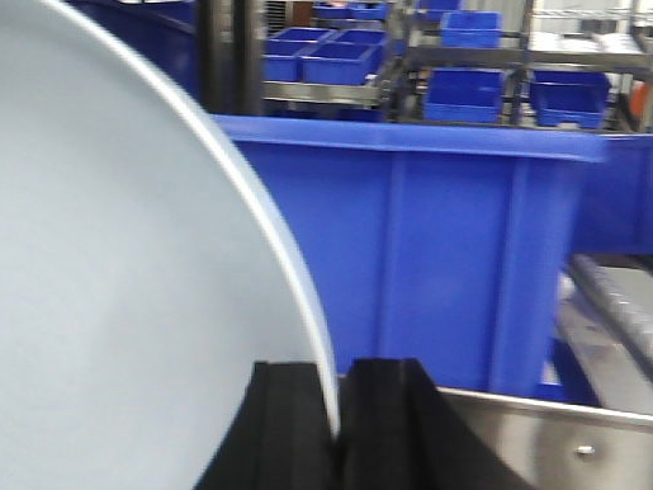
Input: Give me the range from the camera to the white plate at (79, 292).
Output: 14 cm
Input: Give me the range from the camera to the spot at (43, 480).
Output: 16 cm
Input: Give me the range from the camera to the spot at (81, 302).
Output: 14 cm
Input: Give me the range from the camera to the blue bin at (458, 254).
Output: 34 cm
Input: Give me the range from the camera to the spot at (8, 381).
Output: 16 cm
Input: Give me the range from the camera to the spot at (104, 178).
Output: 13 cm
